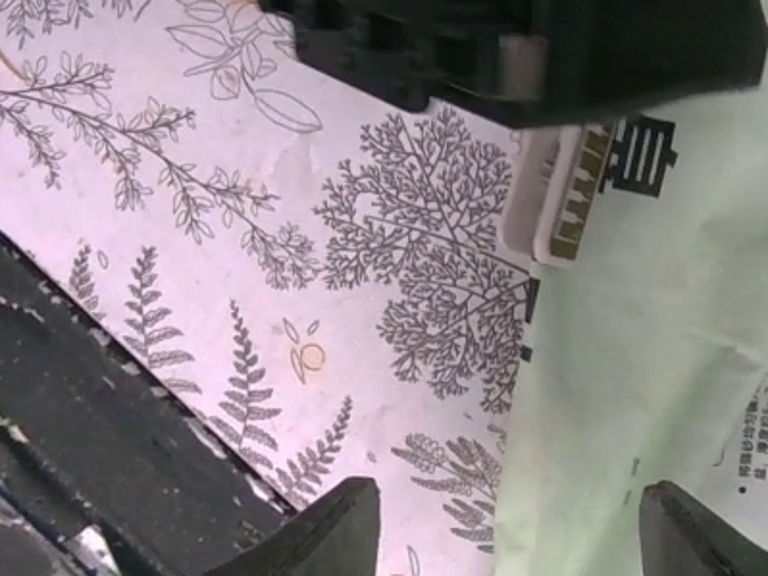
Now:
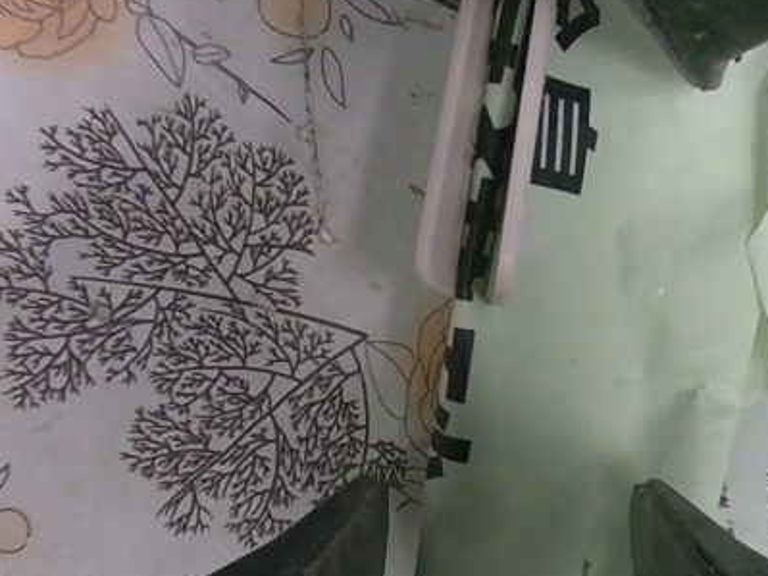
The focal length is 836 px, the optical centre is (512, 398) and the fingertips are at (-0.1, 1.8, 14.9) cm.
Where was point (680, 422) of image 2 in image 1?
[714, 371]
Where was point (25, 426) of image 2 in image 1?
[330, 300]
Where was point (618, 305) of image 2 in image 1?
[690, 278]
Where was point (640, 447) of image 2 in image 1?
[681, 384]
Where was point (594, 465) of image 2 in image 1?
[644, 391]
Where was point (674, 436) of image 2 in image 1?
[708, 380]
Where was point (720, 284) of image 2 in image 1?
out of view
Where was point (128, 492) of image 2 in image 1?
[376, 349]
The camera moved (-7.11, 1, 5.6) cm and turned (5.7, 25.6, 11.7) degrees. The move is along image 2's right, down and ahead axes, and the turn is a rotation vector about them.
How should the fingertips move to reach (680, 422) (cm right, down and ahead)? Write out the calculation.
In image 1: (714, 371)
Lens distortion: small
With the camera's turn undone = (714, 371) rotated by (-5.7, -25.6, -11.7) degrees = (335, 453)
Shift in x = 335 - 680 = -345 px
Pixels from centre = 335 - 512 = -177 px
Depth = (focal length * move right - pixels from centre * move ahead) / shift = (836 * (-7.11) - (-177) * 5.6) / (-345) = (-5943.96 - (-991.2)) / (-345) = -4952.76 / (-345) = 14.4 cm
Right of the camera = (x - centre x) * depth / focal length = (680 - 512) * 14.4 / 836 = 2.9 cm
Down from the camera = (y - centre y) * depth / focal length = (422 - 398) * 14.4 / 836 = 0.4 cm
Offset = (right, down, depth) - fingertips = (2.9, 0.4, 14.4) - (-0.1, 1.8, 14.9) = (3.0, -1.4, -0.5) cm
If I closed now, would that point be between the fingertips? maybe
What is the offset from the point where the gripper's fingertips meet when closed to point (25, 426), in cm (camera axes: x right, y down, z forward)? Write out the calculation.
In image 1: (330, 300)
Lens distortion: small
With the camera's turn undone = (330, 300) rotated by (-5.7, -25.6, -11.7) degrees = (-146, 464)
Shift in x = -146 - 25 = -171 px
Pixels from centre = -146 - 512 = -658 px
Depth = (focal length * move right - pixels from centre * move ahead) / shift = (836 * (-7.11) - (-658) * 5.6) / (-171) = (-5943.96 - (-3684.8)) / (-171) = -2259.16 / (-171) = 13.2 cm
Right of the camera = (x - centre x) * depth / focal length = (25 - 512) * 13.2 / 836 = -7.7 cm
Down from the camera = (y - centre y) * depth / focal length = (426 - 398) * 13.2 / 836 = 0.4 cm
Offset = (right, down, depth) - fingertips = (-7.7, 0.4, 13.2) - (-0.1, 1.8, 14.9) = (-7.6, -1.4, -1.7) cm
If I closed now, would that point be between the fingertips? no
